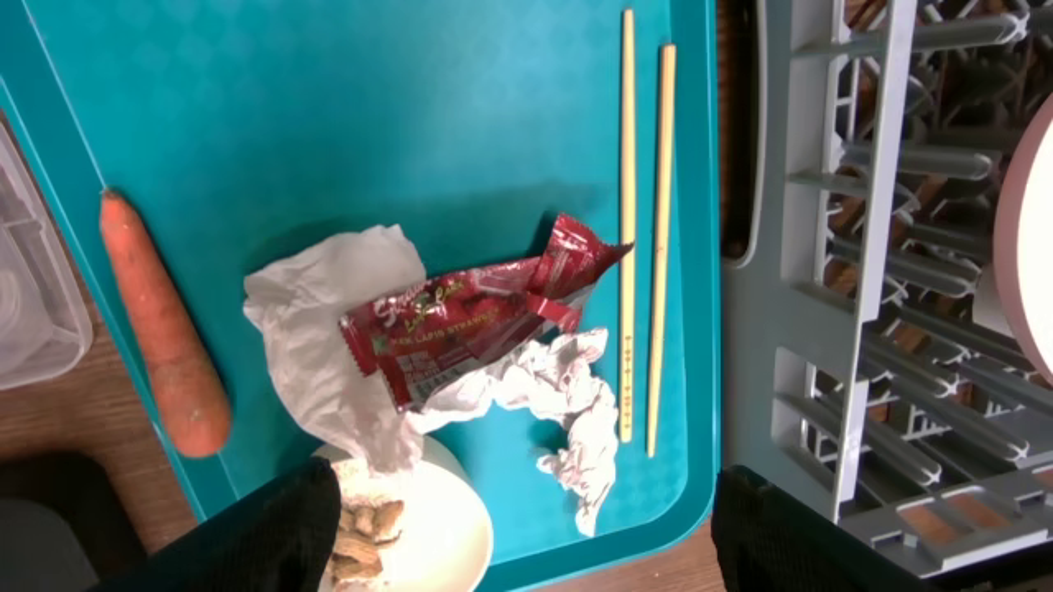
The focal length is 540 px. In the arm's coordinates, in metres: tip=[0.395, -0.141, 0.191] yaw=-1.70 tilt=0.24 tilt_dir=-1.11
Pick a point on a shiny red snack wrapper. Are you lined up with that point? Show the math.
Shiny red snack wrapper: pixel (433, 331)
Going straight down, the gripper lands at: (451, 246)
Error right in the picture ≈ -0.012 m
Error up in the picture ≈ -0.033 m
Picture right, in the arm's axes = (cos(yaw), sin(yaw)) = (cos(-1.70), sin(-1.70)) = (-0.129, -0.992)
Picture up, in the arm's axes = (-sin(yaw), cos(yaw)) = (0.992, -0.129)
Move = error right · picture right + error up · picture up = -0.012 · (-0.129, -0.992) + (-0.033) · (0.992, -0.129) = (-0.031, 0.016) m
Target = tip + move = (0.395, -0.141) + (-0.031, 0.016) = (0.364, -0.125) m
Length of the move = √((-0.031)² + 0.016²) = 0.035 m
Lined up (within 0.02 m)? 0.035 ≥ 0.02, so no
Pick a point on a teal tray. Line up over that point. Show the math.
Teal tray: pixel (290, 122)
Going straight down, the gripper lands at: (451, 246)
Error right in the picture ≈ -0.070 m
Error up in the picture ≈ 0.059 m
Picture right, in the arm's axes = (cos(yaw), sin(yaw)) = (cos(-1.70), sin(-1.70)) = (-0.129, -0.992)
Picture up, in the arm's axes = (-sin(yaw), cos(yaw)) = (0.992, -0.129)
Move = error right · picture right + error up · picture up = -0.070 · (-0.129, -0.992) + 0.059 · (0.992, -0.129) = (0.068, 0.062) m
Target = tip + move = (0.395, -0.141) + (0.068, 0.062) = (0.463, -0.079) m
Length of the move = √(0.068² + 0.062²) = 0.092 m
Lined up before moving (within 0.02 m)? 0.092 ≥ 0.02, so no
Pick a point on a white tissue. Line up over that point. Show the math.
White tissue: pixel (364, 265)
Going straight down, the gripper lands at: (451, 246)
Error right in the picture ≈ -0.043 m
Error up in the picture ≈ -0.006 m
Picture right, in the arm's axes = (cos(yaw), sin(yaw)) = (cos(-1.70), sin(-1.70)) = (-0.129, -0.992)
Picture up, in the arm's axes = (-sin(yaw), cos(yaw)) = (0.992, -0.129)
Move = error right · picture right + error up · picture up = -0.043 · (-0.129, -0.992) + (-0.006) · (0.992, -0.129) = (0.000, 0.043) m
Target = tip + move = (0.395, -0.141) + (0.000, 0.043) = (0.395, -0.098) m
Length of the move = √(0.000² + 0.043²) = 0.043 m
Lined up before moving (within 0.02 m)? 0.043 ≥ 0.02, so no
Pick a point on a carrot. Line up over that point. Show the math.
Carrot: pixel (185, 379)
Going straight down, the gripper lands at: (451, 246)
Error right in the picture ≈ -0.126 m
Error up in the picture ≈ -0.054 m
Picture right, in the arm's axes = (cos(yaw), sin(yaw)) = (cos(-1.70), sin(-1.70)) = (-0.129, -0.992)
Picture up, in the arm's axes = (-sin(yaw), cos(yaw)) = (0.992, -0.129)
Move = error right · picture right + error up · picture up = -0.126 · (-0.129, -0.992) + (-0.054) · (0.992, -0.129) = (-0.037, 0.132) m
Target = tip + move = (0.395, -0.141) + (-0.037, 0.132) = (0.358, -0.009) m
Length of the move = √((-0.037)² + 0.132²) = 0.137 m
Lined up before moving (within 0.02 m)? 0.137 ≥ 0.02, so no
